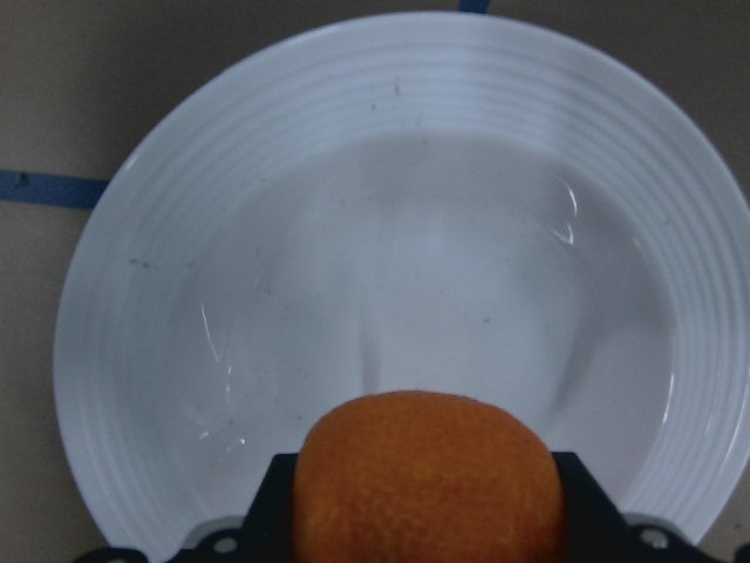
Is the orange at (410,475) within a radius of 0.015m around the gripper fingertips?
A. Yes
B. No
B
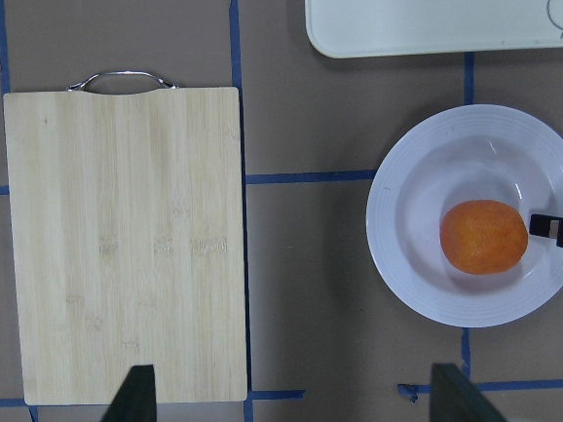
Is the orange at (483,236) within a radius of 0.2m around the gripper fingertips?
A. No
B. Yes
A
